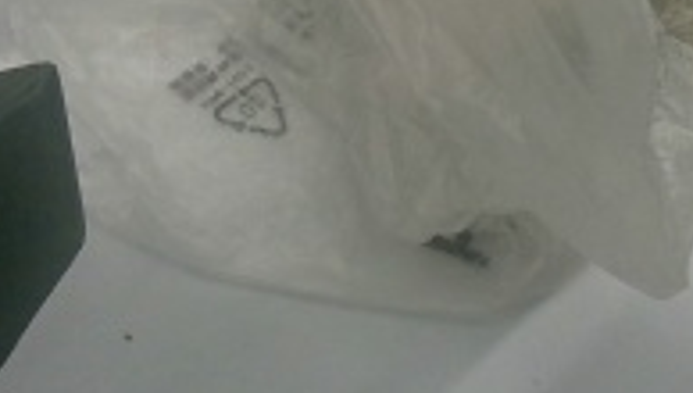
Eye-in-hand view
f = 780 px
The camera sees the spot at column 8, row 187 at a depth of 3 inches.
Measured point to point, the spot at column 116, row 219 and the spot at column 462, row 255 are 3 inches apart.
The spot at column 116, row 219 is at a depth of 6 inches.
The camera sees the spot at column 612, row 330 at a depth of 6 inches.
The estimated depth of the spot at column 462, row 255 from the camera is 6 inches.
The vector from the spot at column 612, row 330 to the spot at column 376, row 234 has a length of 2 inches.
